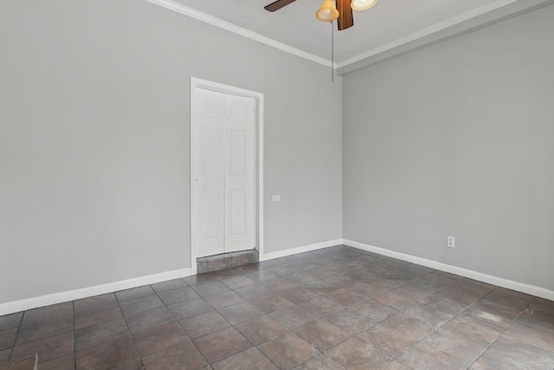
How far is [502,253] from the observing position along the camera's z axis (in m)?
3.18

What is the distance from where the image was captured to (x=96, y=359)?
1986 mm

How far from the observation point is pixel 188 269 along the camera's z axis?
3575mm

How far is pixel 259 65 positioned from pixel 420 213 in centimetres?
300

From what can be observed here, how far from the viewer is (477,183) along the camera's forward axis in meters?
3.38

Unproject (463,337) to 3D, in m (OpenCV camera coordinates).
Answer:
(1.42, 1.16, 2.19)

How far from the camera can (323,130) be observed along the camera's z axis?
15.9 feet

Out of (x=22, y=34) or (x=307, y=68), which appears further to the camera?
(x=307, y=68)

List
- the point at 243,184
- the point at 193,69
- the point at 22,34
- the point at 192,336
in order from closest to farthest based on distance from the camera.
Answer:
1. the point at 192,336
2. the point at 22,34
3. the point at 193,69
4. the point at 243,184

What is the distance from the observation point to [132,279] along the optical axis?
321 centimetres

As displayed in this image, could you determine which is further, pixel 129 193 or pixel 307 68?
pixel 307 68

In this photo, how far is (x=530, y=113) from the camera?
117 inches

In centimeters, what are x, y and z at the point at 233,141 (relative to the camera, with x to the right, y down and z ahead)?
(-60, -60, 409)

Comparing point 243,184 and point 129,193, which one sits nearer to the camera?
point 129,193

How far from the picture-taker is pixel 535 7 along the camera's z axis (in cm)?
286

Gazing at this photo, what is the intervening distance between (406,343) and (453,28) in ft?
11.4

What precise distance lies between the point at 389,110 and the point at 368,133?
0.47 meters

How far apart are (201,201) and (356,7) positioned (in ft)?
8.97

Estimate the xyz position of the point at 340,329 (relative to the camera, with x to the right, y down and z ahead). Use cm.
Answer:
(51, 115, 233)

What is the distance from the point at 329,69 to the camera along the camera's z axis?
4907 millimetres

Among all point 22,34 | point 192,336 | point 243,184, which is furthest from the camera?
point 243,184

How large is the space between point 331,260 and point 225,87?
109 inches

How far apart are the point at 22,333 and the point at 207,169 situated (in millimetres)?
2327
